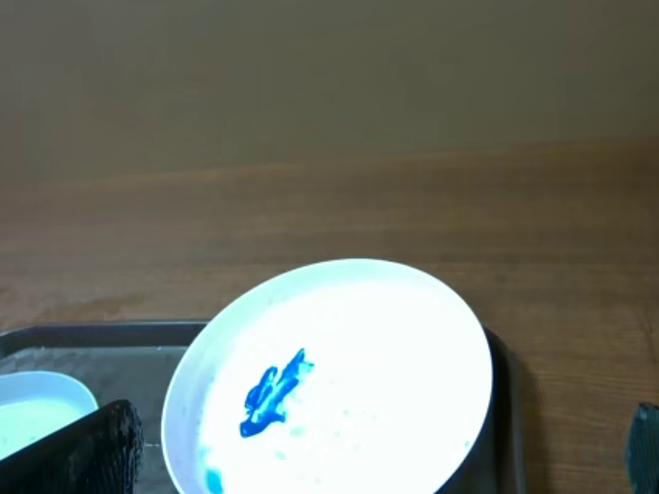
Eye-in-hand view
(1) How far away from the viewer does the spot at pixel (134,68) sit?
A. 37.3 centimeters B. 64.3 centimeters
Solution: B.
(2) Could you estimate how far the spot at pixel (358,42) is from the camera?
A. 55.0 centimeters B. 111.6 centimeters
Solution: A.
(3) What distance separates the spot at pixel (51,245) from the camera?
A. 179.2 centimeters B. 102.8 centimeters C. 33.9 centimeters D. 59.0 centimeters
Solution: D.
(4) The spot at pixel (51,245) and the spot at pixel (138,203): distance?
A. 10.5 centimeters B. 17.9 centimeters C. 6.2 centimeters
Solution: A.
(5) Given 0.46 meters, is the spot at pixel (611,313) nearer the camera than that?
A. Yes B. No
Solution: A.
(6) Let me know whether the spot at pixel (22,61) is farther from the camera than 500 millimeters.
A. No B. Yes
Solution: B.
